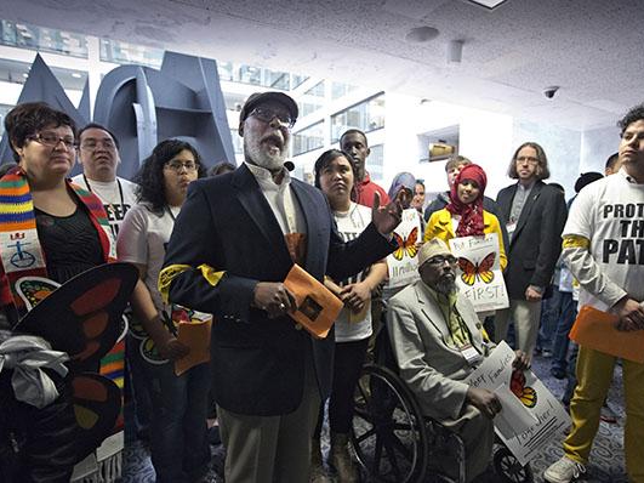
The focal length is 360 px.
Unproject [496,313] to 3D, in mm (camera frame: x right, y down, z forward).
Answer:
(1485, 612, 3000)

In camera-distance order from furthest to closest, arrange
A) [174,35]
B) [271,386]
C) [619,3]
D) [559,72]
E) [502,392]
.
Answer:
[559,72]
[174,35]
[619,3]
[502,392]
[271,386]

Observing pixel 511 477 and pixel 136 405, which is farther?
pixel 136 405

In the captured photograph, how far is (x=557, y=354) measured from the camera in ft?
12.1

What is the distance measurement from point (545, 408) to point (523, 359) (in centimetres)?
27

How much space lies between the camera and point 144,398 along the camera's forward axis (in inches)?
104

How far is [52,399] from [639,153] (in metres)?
2.92

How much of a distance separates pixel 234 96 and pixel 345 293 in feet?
68.4

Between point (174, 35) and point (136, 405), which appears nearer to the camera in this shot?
point (136, 405)

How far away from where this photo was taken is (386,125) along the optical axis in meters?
13.1

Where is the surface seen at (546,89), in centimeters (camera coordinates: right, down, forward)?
(308, -209, 483)

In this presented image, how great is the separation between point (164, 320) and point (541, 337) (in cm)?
438

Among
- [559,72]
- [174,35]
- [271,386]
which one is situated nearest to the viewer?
[271,386]

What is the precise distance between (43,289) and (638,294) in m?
2.92

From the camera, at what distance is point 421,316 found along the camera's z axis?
2118mm

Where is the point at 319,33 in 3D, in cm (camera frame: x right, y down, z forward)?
(-2, -193, 335)

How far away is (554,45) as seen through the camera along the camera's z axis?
346 cm

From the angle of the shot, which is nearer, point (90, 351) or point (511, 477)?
point (90, 351)

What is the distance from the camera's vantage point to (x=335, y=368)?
6.96ft

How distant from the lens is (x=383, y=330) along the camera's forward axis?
2.33 meters

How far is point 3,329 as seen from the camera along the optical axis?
50.5 inches

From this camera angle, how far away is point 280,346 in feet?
4.29

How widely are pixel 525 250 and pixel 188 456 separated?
2883 mm
